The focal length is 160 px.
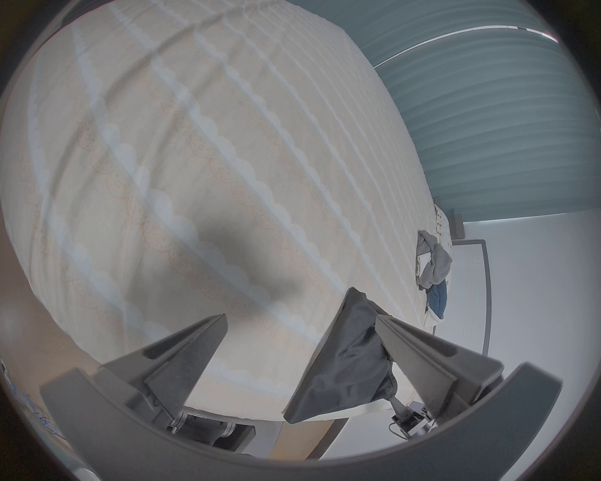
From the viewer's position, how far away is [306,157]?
7.68 inches

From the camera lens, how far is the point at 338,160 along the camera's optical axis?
239 mm

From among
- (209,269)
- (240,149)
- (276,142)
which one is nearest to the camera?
(209,269)

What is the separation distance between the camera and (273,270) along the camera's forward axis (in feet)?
0.515

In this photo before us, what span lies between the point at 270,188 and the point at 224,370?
181 mm

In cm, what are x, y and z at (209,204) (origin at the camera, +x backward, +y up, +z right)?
(-12.2, 3.0, -7.3)

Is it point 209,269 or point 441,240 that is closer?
point 209,269

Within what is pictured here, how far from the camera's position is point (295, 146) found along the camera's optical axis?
185 millimetres

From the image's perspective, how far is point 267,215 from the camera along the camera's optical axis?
156mm

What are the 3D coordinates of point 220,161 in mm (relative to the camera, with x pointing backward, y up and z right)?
(-128, 71, -71)

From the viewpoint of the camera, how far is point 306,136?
0.652 ft

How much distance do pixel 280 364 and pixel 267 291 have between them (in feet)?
0.288

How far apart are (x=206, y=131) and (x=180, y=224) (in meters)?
0.088

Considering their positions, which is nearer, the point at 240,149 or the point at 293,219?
the point at 240,149

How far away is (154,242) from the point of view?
9.4 centimetres

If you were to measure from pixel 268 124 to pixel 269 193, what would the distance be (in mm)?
87

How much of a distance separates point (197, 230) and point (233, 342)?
0.101m

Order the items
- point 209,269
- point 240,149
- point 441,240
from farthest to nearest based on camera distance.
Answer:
1. point 441,240
2. point 240,149
3. point 209,269

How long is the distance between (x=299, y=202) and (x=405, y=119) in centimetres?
150.2

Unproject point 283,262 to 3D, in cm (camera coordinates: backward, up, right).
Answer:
(-16.5, -2.2, -1.6)

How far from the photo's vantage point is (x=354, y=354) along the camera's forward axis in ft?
0.640

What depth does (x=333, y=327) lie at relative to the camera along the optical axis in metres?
0.200

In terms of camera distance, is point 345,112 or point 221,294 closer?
point 221,294
